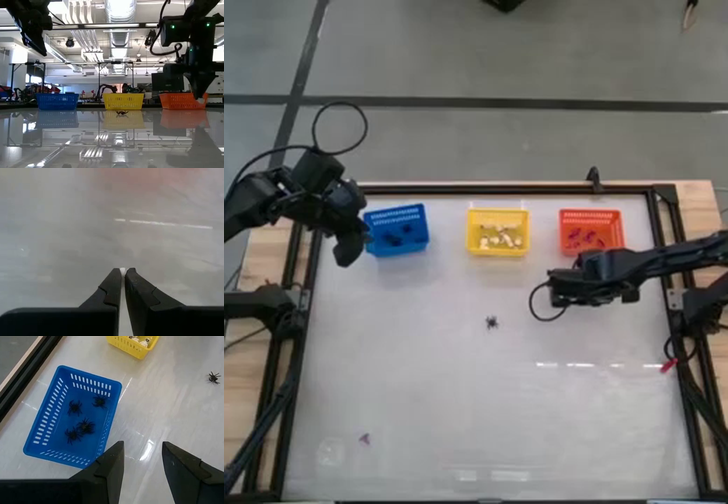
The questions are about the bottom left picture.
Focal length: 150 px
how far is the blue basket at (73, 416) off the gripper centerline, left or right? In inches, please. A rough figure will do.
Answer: Something like 5 inches left.
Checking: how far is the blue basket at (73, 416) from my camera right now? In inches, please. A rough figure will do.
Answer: It's 12 inches away.
